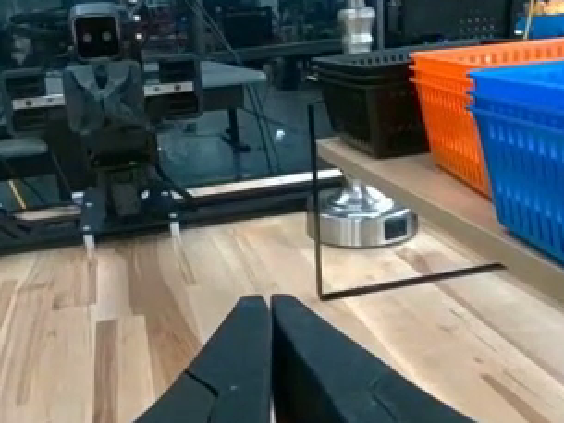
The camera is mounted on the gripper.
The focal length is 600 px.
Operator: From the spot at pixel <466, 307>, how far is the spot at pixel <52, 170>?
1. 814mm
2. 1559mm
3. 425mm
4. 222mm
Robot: 1
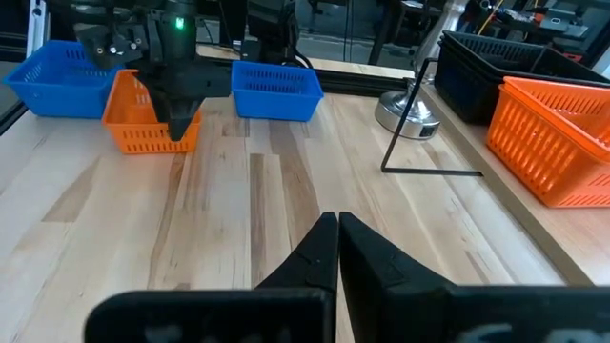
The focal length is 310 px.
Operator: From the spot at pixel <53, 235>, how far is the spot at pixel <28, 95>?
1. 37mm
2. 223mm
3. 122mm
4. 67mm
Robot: 2
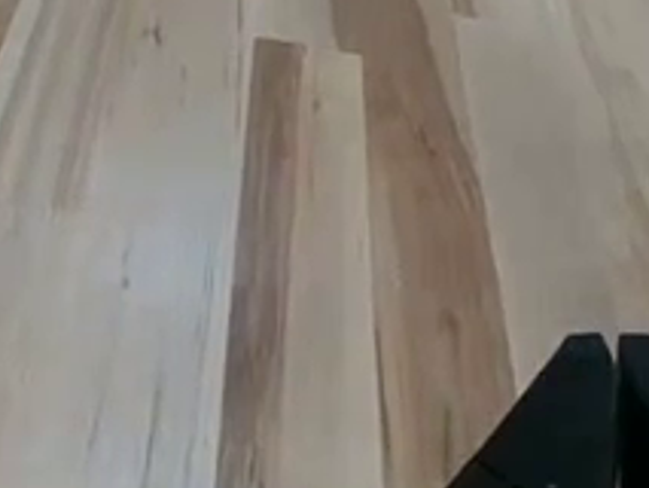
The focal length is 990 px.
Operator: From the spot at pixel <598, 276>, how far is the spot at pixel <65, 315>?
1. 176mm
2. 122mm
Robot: 1
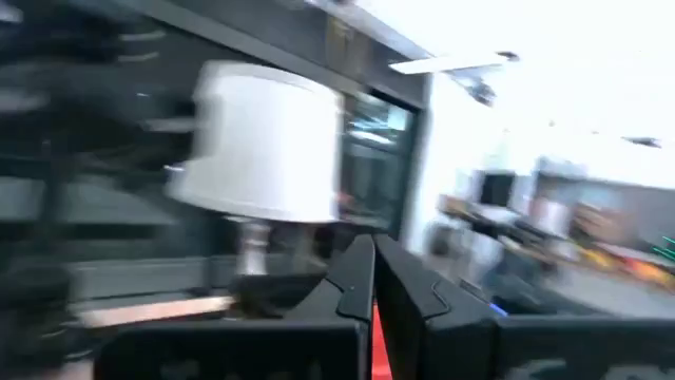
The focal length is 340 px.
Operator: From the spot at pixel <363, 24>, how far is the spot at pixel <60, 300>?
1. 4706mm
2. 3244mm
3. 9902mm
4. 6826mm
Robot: 2
